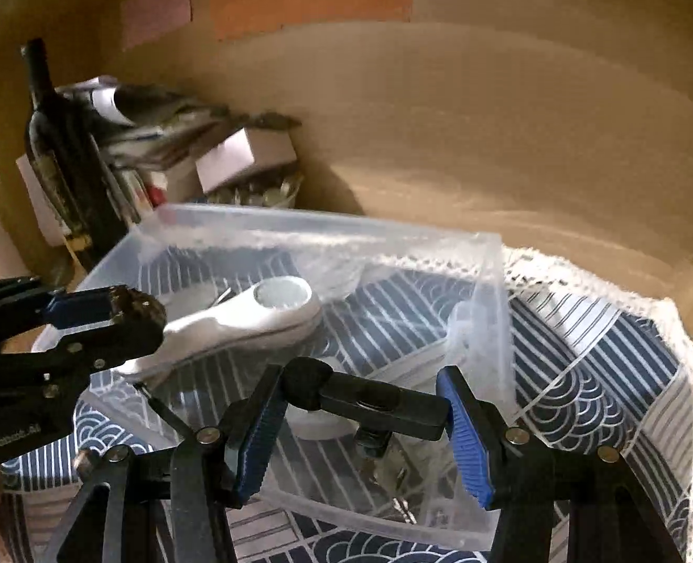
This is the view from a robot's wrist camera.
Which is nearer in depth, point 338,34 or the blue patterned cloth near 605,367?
the blue patterned cloth near 605,367
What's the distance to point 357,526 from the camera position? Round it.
about 0.08 metres
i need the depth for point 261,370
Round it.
about 0.20 metres
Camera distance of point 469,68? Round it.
about 0.20 metres
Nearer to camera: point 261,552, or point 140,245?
point 261,552
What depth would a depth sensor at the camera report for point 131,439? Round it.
about 0.16 metres
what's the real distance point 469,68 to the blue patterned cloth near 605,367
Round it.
about 0.25 metres
